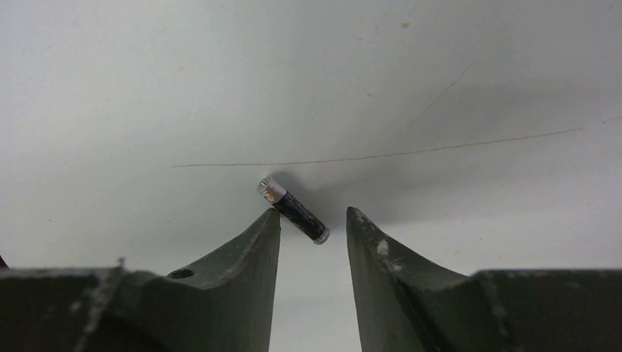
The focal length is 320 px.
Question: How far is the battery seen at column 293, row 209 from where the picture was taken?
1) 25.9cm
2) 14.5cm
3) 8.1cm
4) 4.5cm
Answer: 2

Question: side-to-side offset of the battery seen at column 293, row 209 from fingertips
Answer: Left: 0.9cm

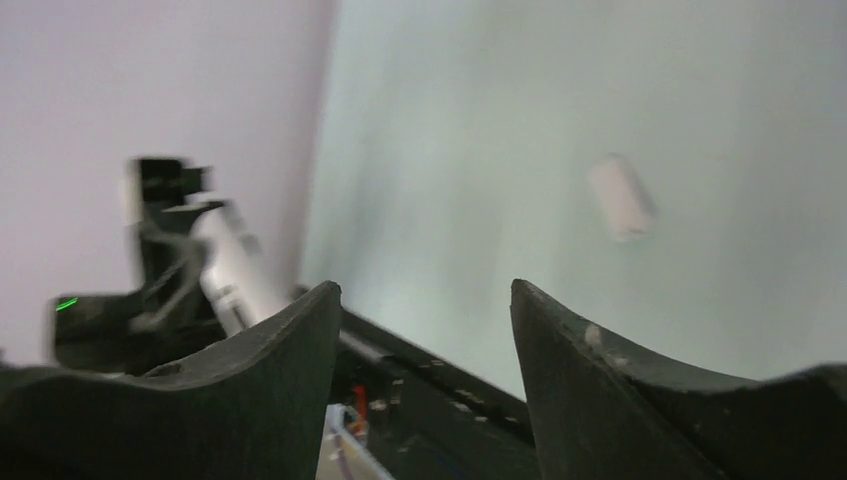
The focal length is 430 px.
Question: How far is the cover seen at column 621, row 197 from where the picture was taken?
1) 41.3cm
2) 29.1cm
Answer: 2

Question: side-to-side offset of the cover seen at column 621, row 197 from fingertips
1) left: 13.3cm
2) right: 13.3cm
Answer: 2

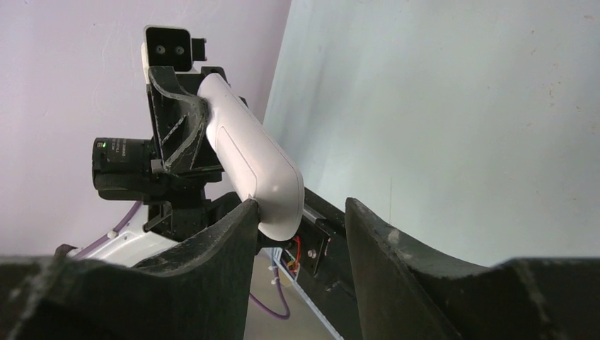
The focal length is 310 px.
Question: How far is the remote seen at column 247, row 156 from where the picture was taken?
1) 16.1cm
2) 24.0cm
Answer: 1

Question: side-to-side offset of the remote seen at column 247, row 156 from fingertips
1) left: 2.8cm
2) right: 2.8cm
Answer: 1

